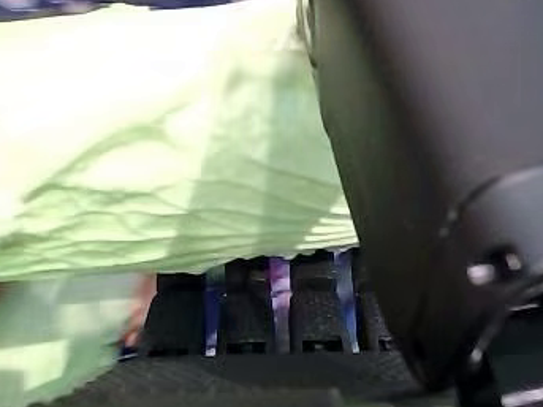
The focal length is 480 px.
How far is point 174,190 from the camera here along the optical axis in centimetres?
12.2

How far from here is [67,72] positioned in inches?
4.88

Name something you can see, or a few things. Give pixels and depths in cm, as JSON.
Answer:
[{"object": "leaves", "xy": [81, 117], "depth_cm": 12.0}]

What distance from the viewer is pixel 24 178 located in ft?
0.392

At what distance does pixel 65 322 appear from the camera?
0.327m

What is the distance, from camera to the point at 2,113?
12.1 centimetres

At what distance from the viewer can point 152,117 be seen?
0.118 meters

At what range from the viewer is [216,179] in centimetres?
12.1
